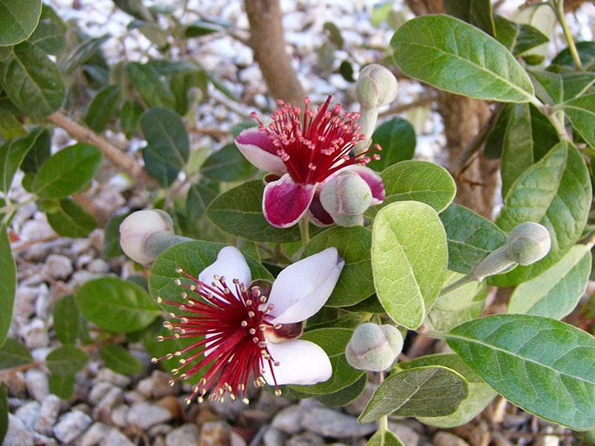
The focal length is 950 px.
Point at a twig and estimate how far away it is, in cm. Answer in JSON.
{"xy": [101, 146], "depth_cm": 34.3}
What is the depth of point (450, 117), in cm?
34.5
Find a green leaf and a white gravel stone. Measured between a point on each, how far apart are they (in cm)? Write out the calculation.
Green leaf: pixel (459, 59), depth ≈ 23.9 cm
White gravel stone: pixel (148, 415), depth ≈ 36.1 cm
Difference in the image plane ≈ 15.0 cm
Depth difference = 36.1 - 23.9 = 12.2 cm
Total distance = sqrt(difference in the image plane^2 + depth difference^2) = sqrt(15.0^2 + 12.2^2) = 19.3 cm
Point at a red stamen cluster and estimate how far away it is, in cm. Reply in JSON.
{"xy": [220, 337], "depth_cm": 22.6}
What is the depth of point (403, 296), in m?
0.208
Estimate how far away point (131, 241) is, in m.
0.237
